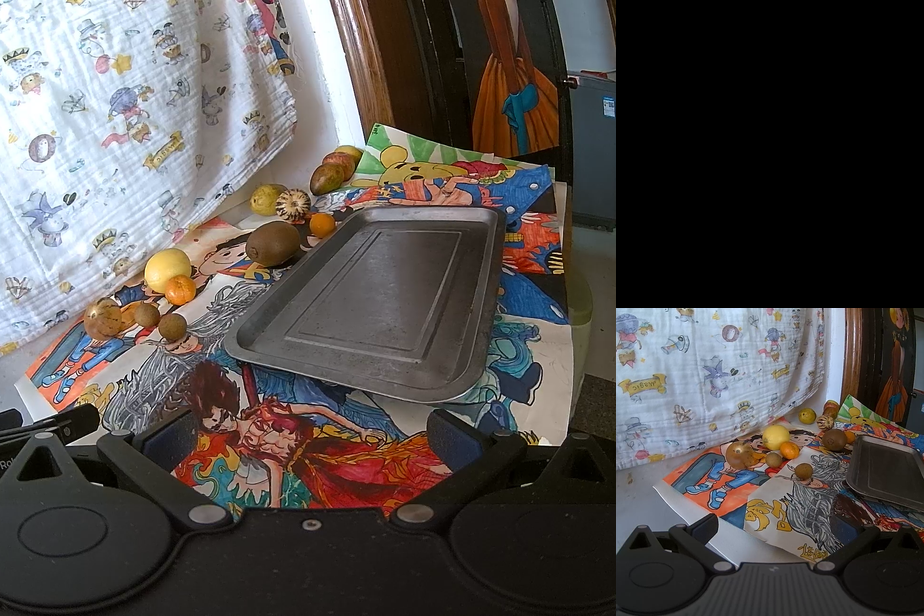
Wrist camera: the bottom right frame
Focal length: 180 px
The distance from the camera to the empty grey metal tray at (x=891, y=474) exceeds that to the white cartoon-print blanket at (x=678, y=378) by 87 mm.
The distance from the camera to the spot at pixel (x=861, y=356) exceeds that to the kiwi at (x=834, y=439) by 222 mm.
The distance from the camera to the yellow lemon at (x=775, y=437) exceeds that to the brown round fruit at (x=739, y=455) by 63 mm.
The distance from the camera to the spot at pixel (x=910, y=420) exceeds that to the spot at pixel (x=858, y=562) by 1355 mm.
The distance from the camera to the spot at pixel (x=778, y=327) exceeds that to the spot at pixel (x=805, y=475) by 44 mm.
